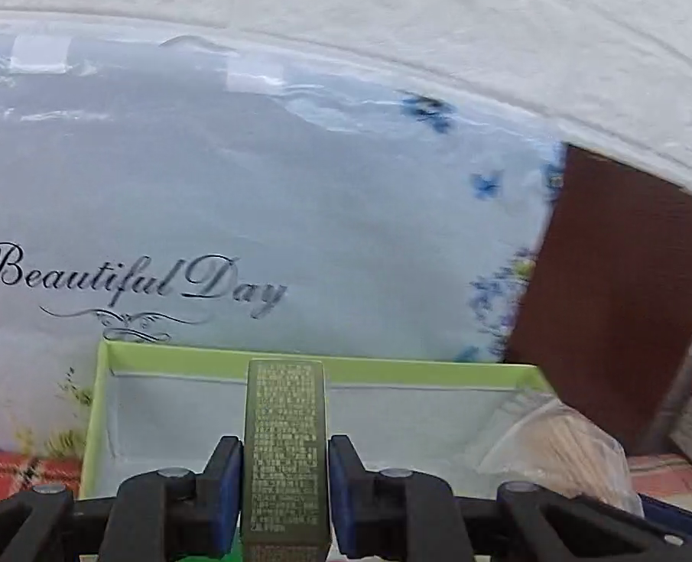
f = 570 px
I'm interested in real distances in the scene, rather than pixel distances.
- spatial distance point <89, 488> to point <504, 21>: 32 cm
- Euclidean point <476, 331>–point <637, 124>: 19 cm
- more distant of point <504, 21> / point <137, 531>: point <504, 21>
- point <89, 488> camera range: 20 cm
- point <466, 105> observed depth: 30 cm
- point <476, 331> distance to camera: 36 cm
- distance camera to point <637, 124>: 35 cm
